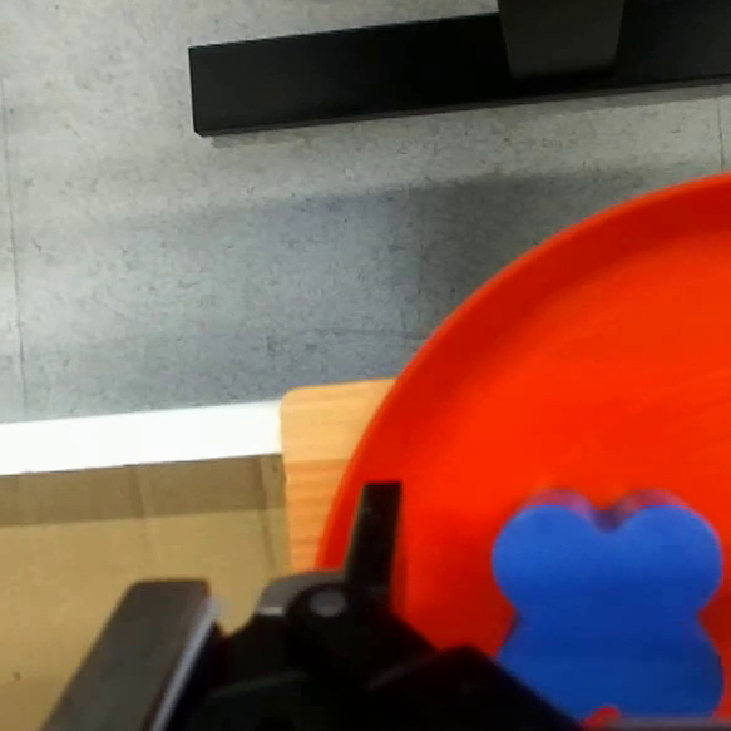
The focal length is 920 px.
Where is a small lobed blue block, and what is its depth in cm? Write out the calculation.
Pixel: (607, 573)
Opposite edges: (513, 606), (705, 604)
Size in the image = sqrt((705 - 513)^2 + (606 - 604)^2) = 192 px
Physical size: about 3.6 cm
Depth = focal length * physical size / size in the image = 920 * 3.6 / 192 = 17.2 cm
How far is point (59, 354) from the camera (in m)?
0.862
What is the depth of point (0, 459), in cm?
23.9
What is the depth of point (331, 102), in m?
0.791
